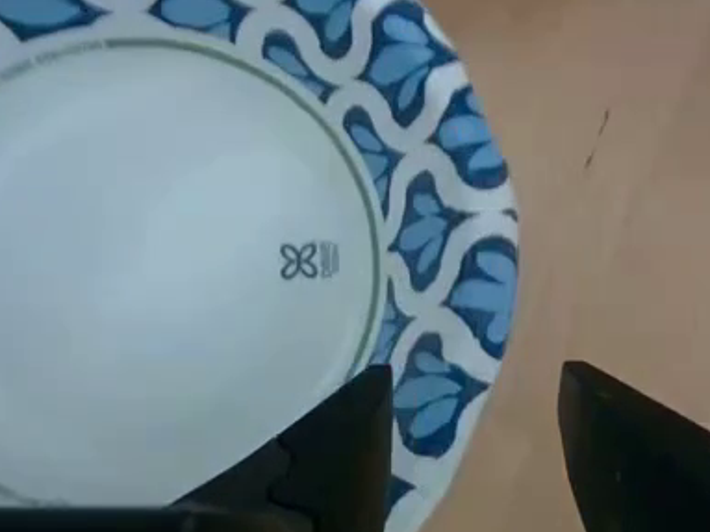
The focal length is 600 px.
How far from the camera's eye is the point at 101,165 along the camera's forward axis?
0.18 m

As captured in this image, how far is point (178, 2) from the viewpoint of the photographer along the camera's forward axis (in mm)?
174

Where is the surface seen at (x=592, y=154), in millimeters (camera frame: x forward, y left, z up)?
(202, -82, 39)

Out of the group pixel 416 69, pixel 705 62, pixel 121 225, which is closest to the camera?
pixel 416 69

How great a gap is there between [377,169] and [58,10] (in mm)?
95

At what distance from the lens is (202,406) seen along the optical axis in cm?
17.4

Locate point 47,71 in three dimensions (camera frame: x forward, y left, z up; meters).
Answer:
(0.175, 0.084, 0.053)

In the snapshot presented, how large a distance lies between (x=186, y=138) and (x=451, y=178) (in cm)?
8.7

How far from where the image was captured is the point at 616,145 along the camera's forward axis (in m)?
0.20

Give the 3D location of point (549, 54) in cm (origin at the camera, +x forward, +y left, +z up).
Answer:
(21.2, -7.0, 7.6)

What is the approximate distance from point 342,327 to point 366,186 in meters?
0.04

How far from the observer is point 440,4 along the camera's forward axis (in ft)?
0.70

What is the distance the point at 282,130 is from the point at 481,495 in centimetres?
12.5

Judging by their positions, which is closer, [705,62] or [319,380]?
[319,380]

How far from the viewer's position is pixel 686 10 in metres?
0.22

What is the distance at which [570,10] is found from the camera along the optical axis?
21.8cm

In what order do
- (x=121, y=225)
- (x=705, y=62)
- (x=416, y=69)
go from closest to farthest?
(x=416, y=69)
(x=121, y=225)
(x=705, y=62)

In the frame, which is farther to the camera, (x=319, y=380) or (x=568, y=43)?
(x=568, y=43)

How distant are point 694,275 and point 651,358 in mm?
34

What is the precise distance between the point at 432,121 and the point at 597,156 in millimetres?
83

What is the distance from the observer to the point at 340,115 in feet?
0.58

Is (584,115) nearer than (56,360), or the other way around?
(56,360)

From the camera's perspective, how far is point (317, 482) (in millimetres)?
63
